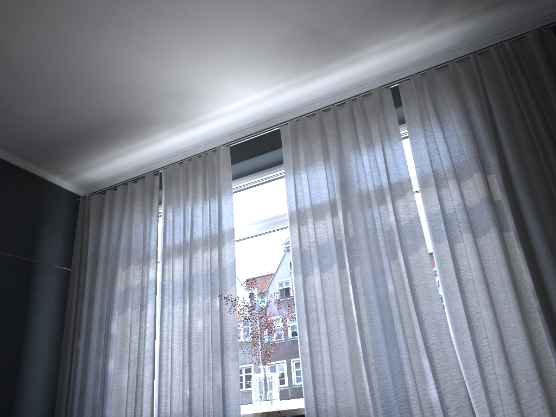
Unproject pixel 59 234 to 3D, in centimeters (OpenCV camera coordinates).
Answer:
(-196, 17, 432)

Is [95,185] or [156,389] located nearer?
[156,389]

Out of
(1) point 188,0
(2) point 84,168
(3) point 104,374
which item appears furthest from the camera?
(2) point 84,168

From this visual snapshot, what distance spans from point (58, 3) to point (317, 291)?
225 cm

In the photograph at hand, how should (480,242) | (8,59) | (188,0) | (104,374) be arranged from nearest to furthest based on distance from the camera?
1. (480,242)
2. (188,0)
3. (8,59)
4. (104,374)

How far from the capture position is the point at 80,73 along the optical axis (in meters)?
3.24

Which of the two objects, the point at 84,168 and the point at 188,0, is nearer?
the point at 188,0

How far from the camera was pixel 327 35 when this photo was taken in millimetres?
3092

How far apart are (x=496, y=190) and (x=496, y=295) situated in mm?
584

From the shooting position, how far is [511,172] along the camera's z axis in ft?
8.70

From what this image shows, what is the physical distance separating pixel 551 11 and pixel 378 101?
47.1 inches

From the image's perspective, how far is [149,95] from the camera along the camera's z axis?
11.5 ft

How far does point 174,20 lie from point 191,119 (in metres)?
0.98

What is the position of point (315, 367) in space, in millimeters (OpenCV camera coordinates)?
(217, 870, 2773)

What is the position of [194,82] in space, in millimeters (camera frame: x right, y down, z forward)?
(-588, -945, 3398)

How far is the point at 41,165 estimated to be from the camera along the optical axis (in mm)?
4217

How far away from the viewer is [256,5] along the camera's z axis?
2835 millimetres

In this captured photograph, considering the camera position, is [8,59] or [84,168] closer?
[8,59]

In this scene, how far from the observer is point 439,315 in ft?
8.47

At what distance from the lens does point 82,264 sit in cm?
408

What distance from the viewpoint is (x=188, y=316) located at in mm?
3345

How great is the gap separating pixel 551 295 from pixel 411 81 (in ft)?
5.13

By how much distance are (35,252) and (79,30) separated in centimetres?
202
